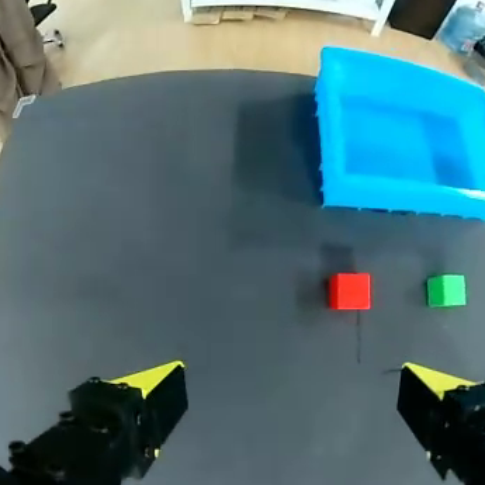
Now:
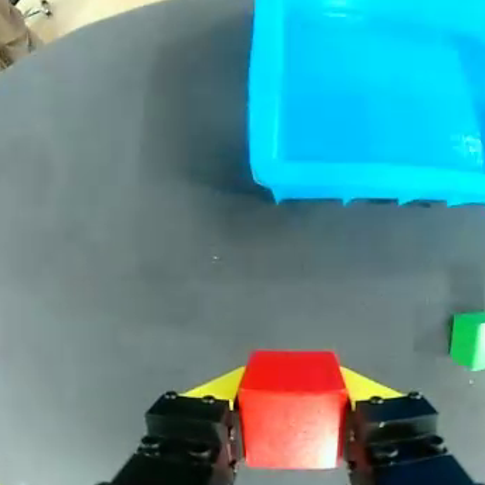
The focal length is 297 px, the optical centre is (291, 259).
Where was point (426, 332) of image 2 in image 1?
[411, 289]
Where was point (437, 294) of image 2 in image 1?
[415, 265]
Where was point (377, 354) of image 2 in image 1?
[382, 301]
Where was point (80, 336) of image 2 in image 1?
[168, 292]
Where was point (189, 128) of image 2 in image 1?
[262, 160]
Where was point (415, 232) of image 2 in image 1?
[398, 228]
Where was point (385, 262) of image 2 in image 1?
[382, 244]
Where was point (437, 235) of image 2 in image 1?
[411, 230]
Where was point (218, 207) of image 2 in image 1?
[284, 208]
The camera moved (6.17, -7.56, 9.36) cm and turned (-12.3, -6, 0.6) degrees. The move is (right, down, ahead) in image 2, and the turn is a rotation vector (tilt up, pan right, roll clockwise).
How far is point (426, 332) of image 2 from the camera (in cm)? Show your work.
Same point in image 1: (411, 289)
Lens distortion: too large to triangulate
Estimated depth ≈ 16.8 cm
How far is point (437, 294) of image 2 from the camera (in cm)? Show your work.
Same point in image 1: (415, 265)
Lens distortion: too large to triangulate
Estimated depth ≈ 16.7 cm
